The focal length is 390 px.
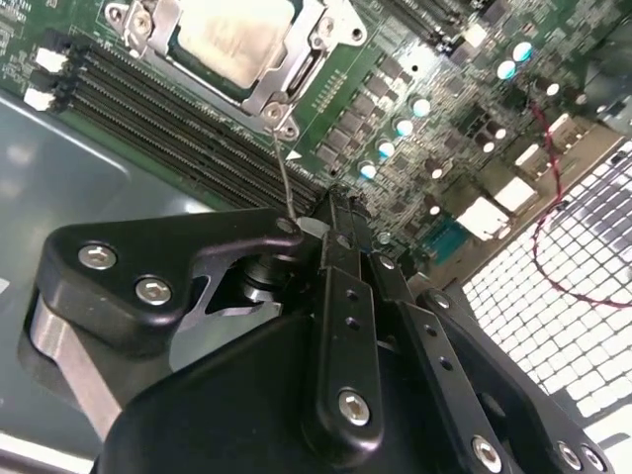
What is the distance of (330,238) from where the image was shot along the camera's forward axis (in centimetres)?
11.9

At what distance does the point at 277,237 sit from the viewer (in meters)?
0.10

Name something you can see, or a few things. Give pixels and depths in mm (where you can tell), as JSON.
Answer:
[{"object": "thin wire locking lever", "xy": [283, 168]}, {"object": "cpu cover", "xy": [297, 80], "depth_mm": 185}]

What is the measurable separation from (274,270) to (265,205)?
0.12 meters

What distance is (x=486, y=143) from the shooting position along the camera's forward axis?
0.640 ft

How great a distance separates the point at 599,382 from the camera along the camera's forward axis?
130mm

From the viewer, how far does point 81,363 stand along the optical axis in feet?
0.21

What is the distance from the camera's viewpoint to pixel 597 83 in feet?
0.60

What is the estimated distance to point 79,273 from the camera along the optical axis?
0.06 metres

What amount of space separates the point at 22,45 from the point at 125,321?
189 millimetres

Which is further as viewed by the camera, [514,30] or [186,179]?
[186,179]

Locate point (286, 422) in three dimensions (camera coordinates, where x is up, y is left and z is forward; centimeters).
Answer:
(-2.9, 0.5, 6.2)

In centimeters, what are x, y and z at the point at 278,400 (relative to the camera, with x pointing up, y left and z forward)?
(-2.7, 0.6, 6.5)

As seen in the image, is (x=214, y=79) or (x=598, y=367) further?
(x=214, y=79)

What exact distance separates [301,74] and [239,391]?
6.19 inches

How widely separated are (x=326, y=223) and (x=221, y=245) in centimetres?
5.9

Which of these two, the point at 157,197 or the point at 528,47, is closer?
the point at 528,47

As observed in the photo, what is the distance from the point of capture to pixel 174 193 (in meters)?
0.22
